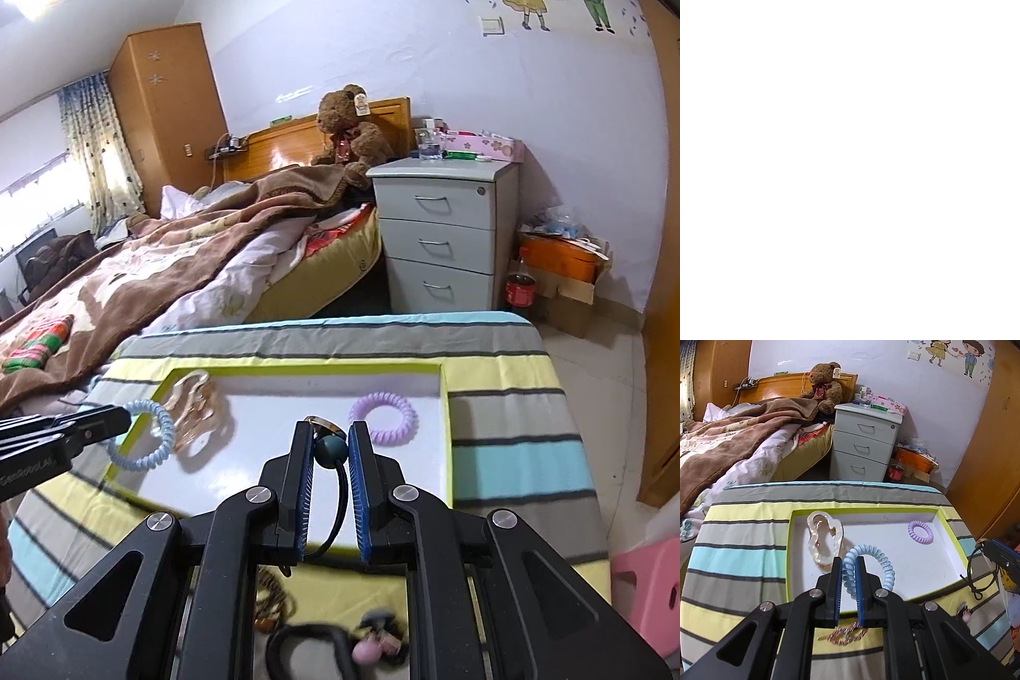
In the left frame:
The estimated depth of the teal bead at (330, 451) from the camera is 11.6 cm.
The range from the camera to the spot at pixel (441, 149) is 92.1 cm.
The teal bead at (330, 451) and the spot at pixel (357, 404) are 15.5 cm apart.
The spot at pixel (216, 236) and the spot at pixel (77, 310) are 54.9 cm apart.
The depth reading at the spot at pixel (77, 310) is 78.2 cm.
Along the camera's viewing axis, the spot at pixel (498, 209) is 77.6 cm out.
